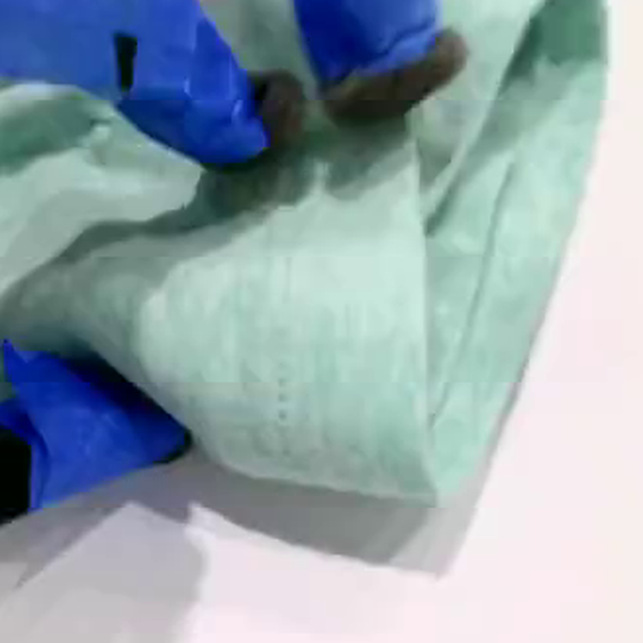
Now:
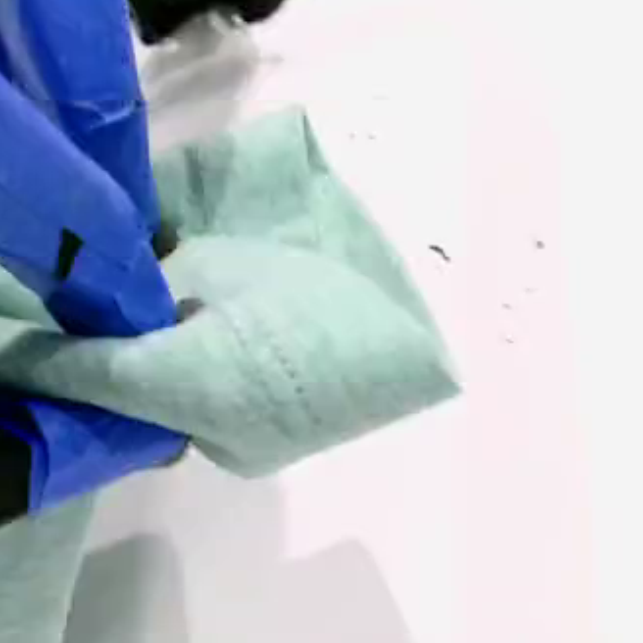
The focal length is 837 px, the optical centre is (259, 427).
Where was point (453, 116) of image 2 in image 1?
out of view
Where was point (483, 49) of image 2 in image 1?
out of view
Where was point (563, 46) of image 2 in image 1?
out of view
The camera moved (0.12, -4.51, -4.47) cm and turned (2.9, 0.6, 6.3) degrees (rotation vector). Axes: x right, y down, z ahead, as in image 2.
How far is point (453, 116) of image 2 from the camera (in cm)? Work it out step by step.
Match in image 1: out of view, so can't triangulate
Estimated depth ≈ 31.4 cm
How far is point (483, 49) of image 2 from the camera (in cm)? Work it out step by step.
Match in image 1: out of view, so can't triangulate
Estimated depth ≈ 33.7 cm
